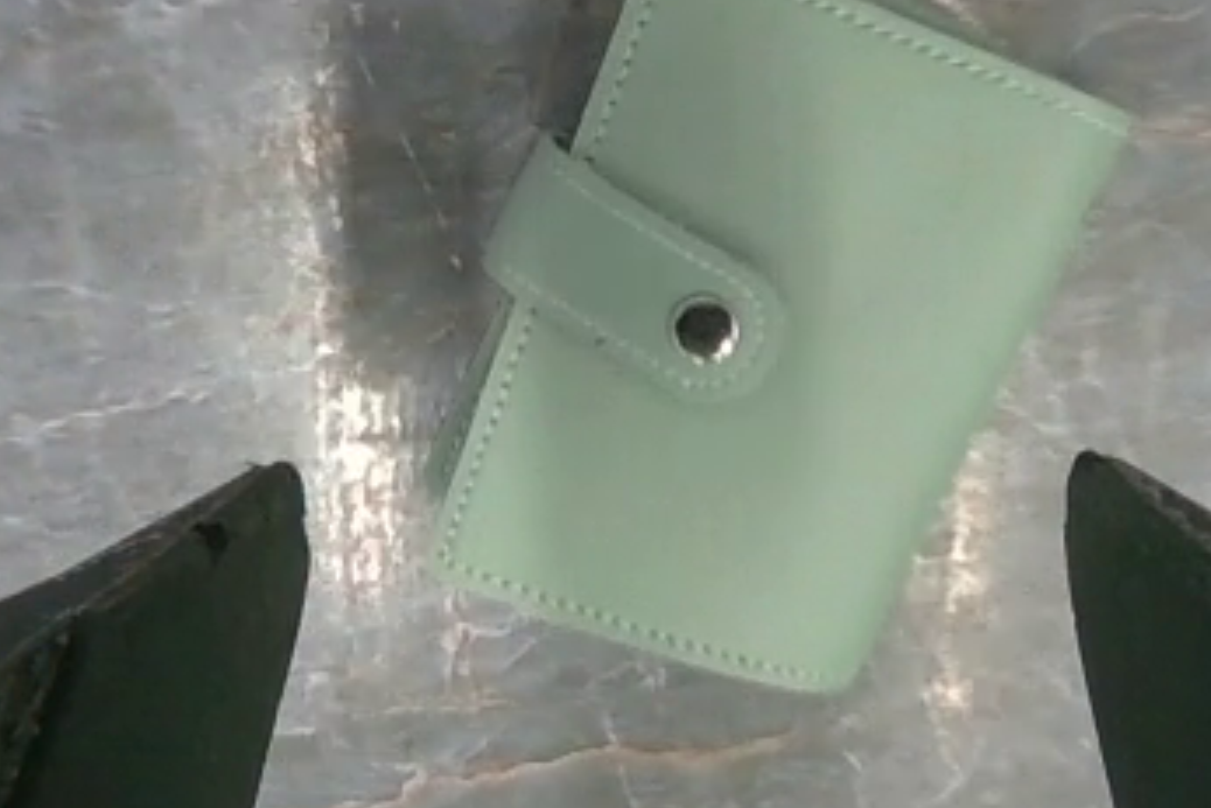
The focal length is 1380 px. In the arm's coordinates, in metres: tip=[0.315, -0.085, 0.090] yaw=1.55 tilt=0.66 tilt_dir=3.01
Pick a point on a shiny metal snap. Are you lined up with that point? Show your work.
Shiny metal snap: at (705, 330)
Going straight down, the gripper lands at: (652, 372)
Offset right in the picture ≈ 0.008 m
Offset up in the picture ≈ 0.006 m
Picture right, in the arm's axes = (cos(yaw), sin(yaw)) = (cos(1.55), sin(1.55)) = (0.021, 1.000)
Picture up, in the arm's axes = (-sin(yaw), cos(yaw)) = (-1.000, 0.021)
Move = offset right · picture right + offset up · picture up = 0.008 · (0.021, 1.000) + 0.006 · (-1.000, 0.021) = (-0.006, 0.008) m
New position = tip + move = (0.315, -0.085) + (-0.006, 0.008) = (0.309, -0.077) m
Length of the move = √((-0.006)² + 0.008²) = 0.010 m
Lined up (within 0.02 m)? 0.010 < 0.02, so yes
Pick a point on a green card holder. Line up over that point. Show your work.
Green card holder: at (775, 278)
Going straight down, the gripper lands at: (652, 372)
Offset right in the picture ≈ 0.019 m
Offset up in the picture ≈ 0.012 m
Picture right, in the arm's axes = (cos(yaw), sin(yaw)) = (cos(1.55), sin(1.55)) = (0.021, 1.000)
Picture up, in the arm's axes = (-sin(yaw), cos(yaw)) = (-1.000, 0.021)
Move = offset right · picture right + offset up · picture up = 0.019 · (0.021, 1.000) + 0.012 · (-1.000, 0.021) = (-0.012, 0.019) m
New position = tip + move = (0.315, -0.085) + (-0.012, 0.019) = (0.303, -0.066) m
Length of the move = √((-0.012)² + 0.019²) = 0.022 m
Lined up to begin with (within 0.02 m)? 0.022 ≥ 0.02, so no
